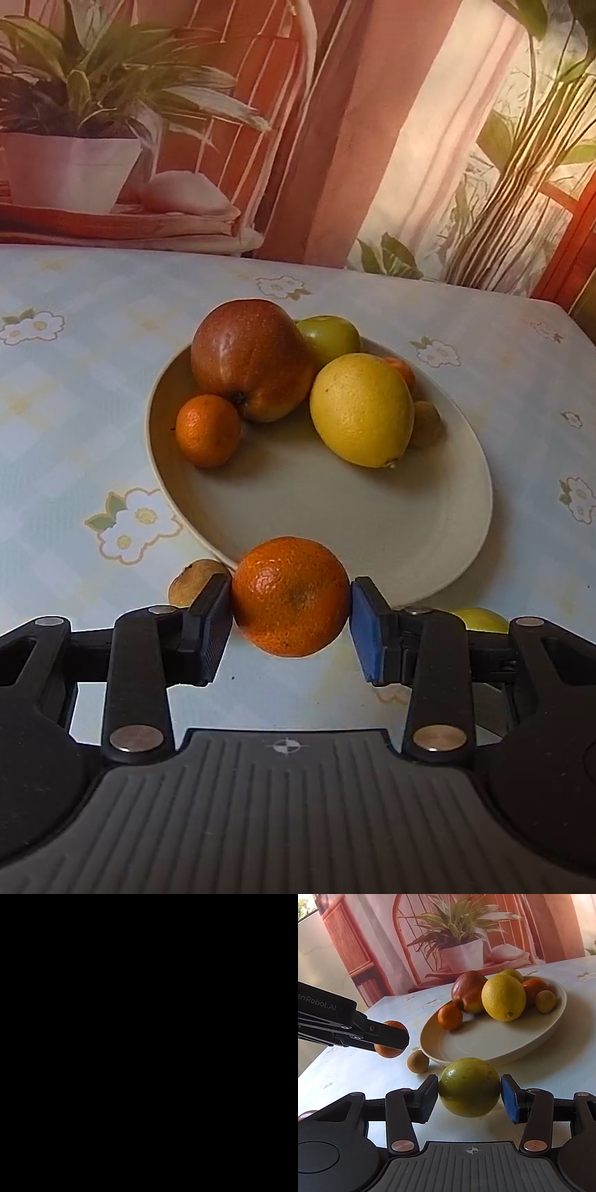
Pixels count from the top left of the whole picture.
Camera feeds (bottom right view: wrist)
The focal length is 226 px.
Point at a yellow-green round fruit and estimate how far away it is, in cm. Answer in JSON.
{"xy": [469, 1088], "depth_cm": 12.9}
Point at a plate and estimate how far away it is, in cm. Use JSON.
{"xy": [480, 1039], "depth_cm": 27.9}
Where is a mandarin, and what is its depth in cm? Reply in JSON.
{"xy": [391, 1053], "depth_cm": 20.2}
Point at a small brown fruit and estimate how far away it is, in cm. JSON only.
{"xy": [417, 1061], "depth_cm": 26.3}
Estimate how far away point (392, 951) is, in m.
0.692
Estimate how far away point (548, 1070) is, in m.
0.199
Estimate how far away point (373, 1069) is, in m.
0.327
